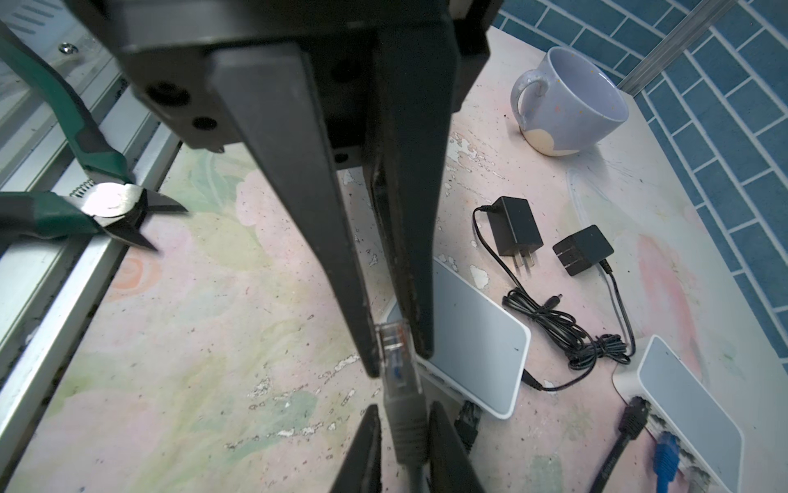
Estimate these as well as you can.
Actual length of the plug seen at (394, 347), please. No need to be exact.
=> Approx. 5 cm
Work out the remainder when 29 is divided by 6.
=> 5
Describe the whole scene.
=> A dark gripper holds a grey network cable connector above a worn, pale surface with faded pastel patterns. Around it are white network boxes with cables, two black power adapters, a pale lavender mug and a pair of green-handled cutters. Blue tiles with light grout lines run along the upper right.
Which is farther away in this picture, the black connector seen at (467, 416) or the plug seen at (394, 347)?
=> The black connector
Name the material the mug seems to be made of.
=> Glazed ceramic
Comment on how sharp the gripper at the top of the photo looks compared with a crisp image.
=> Slightly soft and blurry
